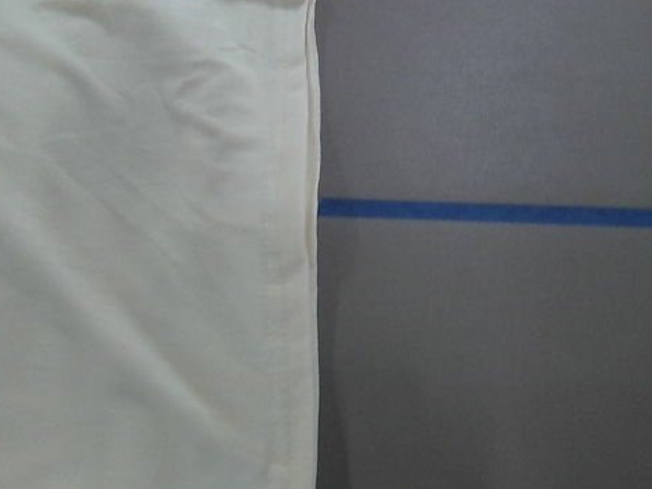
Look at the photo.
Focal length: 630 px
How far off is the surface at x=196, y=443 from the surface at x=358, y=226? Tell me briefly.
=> Estimated: 4.8 inches.
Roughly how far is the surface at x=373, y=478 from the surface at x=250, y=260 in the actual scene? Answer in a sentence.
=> It's about 4.3 inches.
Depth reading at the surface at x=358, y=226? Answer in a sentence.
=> It's about 12.0 inches away.
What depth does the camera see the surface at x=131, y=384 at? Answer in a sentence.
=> It's 11.0 inches away.
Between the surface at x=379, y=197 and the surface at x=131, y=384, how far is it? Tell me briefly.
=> 5.6 inches or so.
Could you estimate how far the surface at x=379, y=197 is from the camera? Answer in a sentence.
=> The depth is 12.1 inches.
